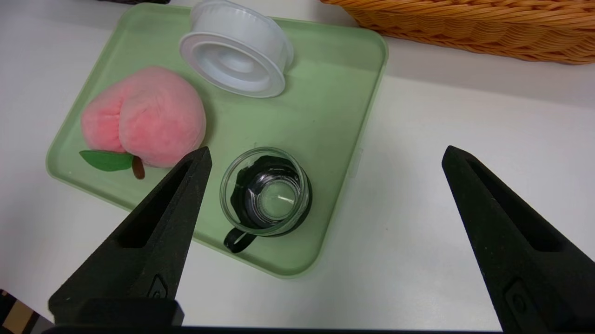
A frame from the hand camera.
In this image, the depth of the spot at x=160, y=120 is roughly 27.2 centimeters.
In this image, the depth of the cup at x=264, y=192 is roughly 30.3 centimeters.
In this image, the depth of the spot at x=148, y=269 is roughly 7.0 centimeters.
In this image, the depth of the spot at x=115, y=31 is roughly 42.6 centimeters.
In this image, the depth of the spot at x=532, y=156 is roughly 25.8 centimeters.
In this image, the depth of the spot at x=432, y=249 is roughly 25.7 centimeters.
